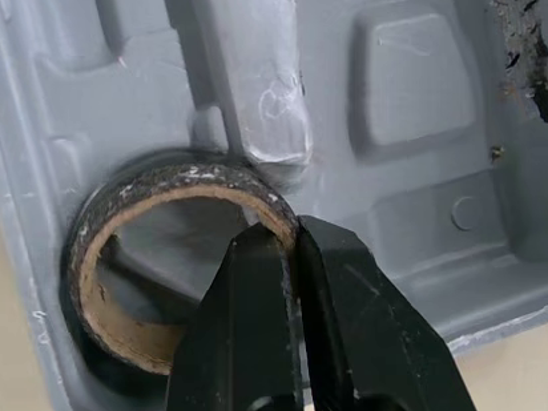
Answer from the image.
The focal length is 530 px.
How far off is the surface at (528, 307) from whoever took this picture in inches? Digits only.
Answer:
4.4
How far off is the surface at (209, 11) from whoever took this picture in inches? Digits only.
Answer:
3.8
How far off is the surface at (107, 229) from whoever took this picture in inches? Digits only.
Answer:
3.4
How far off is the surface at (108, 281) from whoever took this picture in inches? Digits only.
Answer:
3.9
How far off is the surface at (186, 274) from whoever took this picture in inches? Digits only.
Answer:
3.9
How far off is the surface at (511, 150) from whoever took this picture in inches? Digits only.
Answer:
4.7
